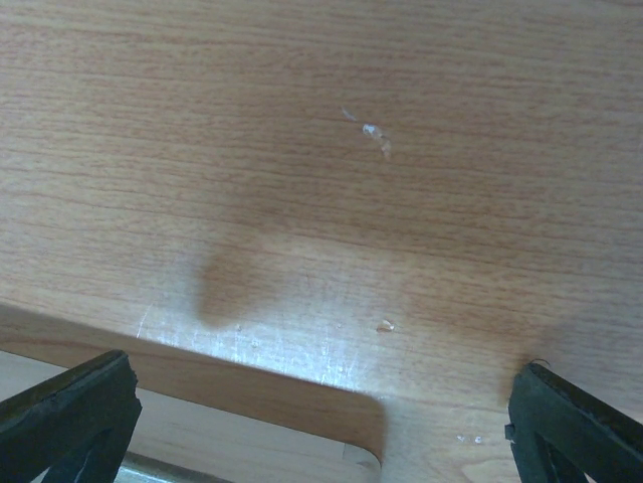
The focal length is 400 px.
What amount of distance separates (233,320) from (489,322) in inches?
2.58

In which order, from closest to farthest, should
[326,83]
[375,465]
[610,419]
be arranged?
1. [610,419]
2. [326,83]
3. [375,465]

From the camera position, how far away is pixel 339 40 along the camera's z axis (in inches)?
3.29

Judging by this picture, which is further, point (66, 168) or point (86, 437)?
point (66, 168)

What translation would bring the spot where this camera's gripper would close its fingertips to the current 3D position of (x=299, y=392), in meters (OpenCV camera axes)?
(-0.007, 0.008, 0.014)

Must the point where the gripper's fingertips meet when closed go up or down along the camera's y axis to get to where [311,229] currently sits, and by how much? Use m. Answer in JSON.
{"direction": "up", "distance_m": 0.036}

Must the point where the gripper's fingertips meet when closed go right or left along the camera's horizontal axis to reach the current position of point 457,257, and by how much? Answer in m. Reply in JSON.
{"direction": "right", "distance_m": 0.030}

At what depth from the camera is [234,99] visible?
0.091 meters

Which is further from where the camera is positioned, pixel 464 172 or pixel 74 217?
pixel 74 217

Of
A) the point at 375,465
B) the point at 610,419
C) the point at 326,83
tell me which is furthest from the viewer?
the point at 375,465

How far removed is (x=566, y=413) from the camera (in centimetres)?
7.4

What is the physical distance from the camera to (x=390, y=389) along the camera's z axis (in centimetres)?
10.3

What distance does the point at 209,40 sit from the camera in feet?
0.291

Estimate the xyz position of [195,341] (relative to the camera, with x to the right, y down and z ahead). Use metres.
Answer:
(-0.036, 0.029, 0.111)

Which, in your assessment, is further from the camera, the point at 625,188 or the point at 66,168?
the point at 66,168

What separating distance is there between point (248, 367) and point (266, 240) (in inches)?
1.49

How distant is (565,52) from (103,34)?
0.102 meters

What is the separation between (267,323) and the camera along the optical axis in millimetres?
105

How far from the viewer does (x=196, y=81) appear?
0.301 ft

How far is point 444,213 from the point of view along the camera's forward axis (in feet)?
0.291

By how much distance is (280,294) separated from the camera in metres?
0.102

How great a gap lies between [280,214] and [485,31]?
5.9cm

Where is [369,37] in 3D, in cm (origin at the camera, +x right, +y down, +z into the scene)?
(1.0, -4.3, 8.2)

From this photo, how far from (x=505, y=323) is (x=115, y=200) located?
104mm

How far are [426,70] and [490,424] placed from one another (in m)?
0.087

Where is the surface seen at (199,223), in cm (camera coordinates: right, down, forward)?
(-3.2, -0.4, 10.1)

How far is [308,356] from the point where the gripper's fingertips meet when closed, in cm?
1.1
